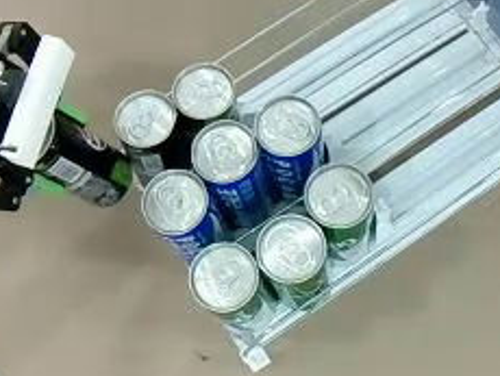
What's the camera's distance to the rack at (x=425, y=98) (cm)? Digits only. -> 74.9
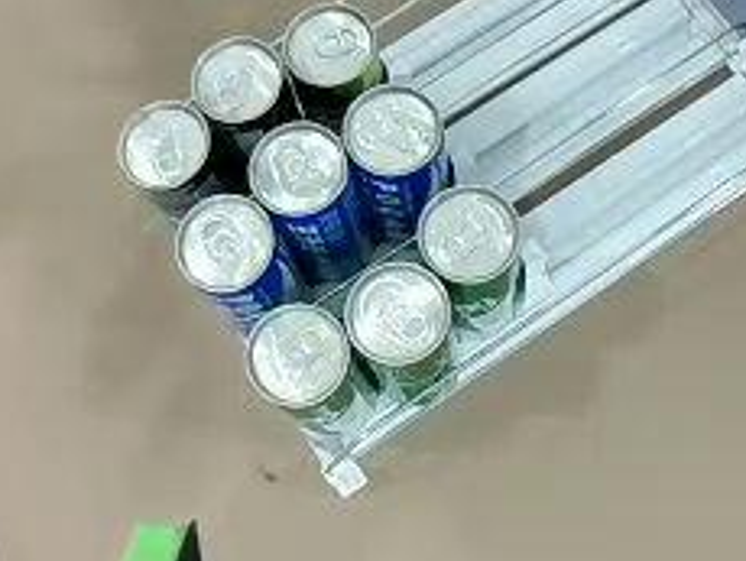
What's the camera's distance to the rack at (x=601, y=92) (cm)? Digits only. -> 74.9
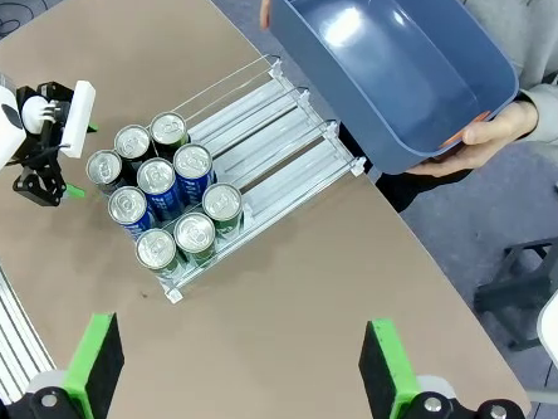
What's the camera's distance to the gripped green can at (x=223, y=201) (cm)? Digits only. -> 57.9
